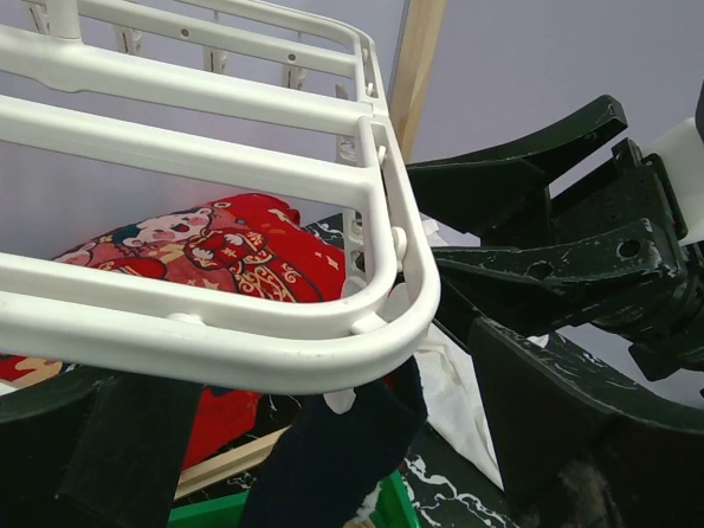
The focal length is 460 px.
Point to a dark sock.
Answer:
[321,489]

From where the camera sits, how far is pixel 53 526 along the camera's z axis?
0.071 metres

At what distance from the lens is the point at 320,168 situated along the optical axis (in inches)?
6.73

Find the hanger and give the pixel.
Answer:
[204, 335]

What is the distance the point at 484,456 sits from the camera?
0.584 metres

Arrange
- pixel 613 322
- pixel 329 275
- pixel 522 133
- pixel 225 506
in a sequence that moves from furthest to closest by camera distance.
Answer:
1. pixel 522 133
2. pixel 329 275
3. pixel 225 506
4. pixel 613 322

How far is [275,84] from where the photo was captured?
2.444 feet

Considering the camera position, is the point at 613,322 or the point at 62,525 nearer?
the point at 62,525

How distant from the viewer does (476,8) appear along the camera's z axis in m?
0.792

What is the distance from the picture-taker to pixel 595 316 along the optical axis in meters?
0.190

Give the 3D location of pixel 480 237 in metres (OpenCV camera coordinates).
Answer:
(0.077, -0.016, 0.275)

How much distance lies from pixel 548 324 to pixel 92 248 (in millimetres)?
546

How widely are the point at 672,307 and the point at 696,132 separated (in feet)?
0.264

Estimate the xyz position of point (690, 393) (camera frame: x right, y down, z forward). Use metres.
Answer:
(0.550, 0.210, 0.744)

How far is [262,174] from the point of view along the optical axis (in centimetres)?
16.8

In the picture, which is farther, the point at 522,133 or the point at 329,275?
the point at 522,133

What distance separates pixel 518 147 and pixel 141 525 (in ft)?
0.714

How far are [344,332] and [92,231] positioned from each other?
65.0cm

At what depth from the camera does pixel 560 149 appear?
8.58 inches
